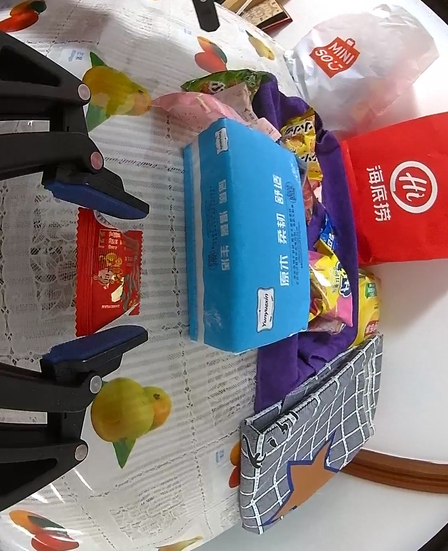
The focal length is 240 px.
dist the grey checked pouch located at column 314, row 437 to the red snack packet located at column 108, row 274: 14.2 inches
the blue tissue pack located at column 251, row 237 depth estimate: 5.6 inches
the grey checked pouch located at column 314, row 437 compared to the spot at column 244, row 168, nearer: the spot at column 244, row 168
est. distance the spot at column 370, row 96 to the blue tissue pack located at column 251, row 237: 15.8 inches
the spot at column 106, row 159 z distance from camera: 5.4 inches
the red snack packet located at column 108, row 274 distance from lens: 4.1 inches
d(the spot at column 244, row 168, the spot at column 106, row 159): 3.7 inches
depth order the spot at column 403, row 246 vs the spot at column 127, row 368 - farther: the spot at column 403, row 246
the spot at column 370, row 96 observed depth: 10.9 inches
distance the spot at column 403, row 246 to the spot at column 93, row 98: 16.3 inches
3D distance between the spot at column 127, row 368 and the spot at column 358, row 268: 14.0 inches
